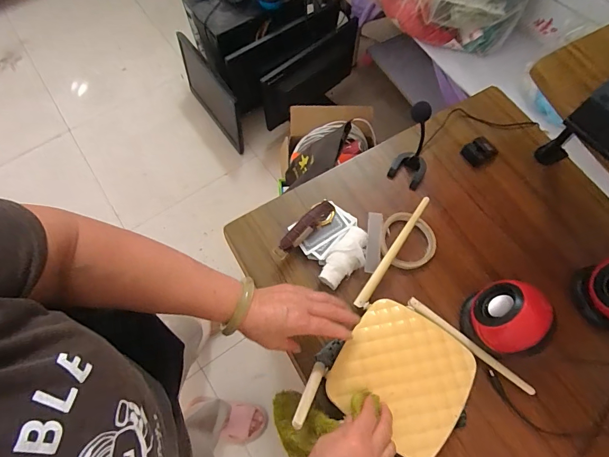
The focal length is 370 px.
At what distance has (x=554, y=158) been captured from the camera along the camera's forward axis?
65.9 cm

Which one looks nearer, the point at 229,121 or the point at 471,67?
the point at 471,67

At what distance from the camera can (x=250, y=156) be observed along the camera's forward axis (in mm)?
1539

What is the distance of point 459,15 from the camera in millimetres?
917

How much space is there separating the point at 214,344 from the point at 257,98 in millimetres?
948

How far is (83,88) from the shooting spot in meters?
2.283

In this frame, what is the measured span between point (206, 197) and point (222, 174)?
116 mm

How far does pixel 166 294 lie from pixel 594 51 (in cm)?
58.9

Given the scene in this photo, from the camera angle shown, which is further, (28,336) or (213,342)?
(213,342)

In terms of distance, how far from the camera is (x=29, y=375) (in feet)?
0.685

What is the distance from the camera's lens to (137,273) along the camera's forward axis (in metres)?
0.370

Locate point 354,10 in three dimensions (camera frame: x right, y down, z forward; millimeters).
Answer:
(195, -853, 1434)

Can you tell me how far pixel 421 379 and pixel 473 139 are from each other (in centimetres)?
43.5

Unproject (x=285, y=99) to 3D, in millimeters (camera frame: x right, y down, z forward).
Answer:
(-73, -502, 1422)

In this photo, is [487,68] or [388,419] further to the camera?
[487,68]

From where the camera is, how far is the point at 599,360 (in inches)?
20.96

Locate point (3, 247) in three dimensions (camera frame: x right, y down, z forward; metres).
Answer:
(-0.207, 0.013, 0.252)

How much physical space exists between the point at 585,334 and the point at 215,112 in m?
1.374

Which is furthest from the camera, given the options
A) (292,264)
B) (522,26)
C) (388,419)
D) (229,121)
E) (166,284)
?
(229,121)

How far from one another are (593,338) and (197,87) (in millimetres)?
1510

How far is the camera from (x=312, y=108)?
1.190 m

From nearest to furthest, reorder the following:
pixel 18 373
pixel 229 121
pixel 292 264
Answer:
pixel 18 373, pixel 292 264, pixel 229 121

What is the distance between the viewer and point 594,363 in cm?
53.0
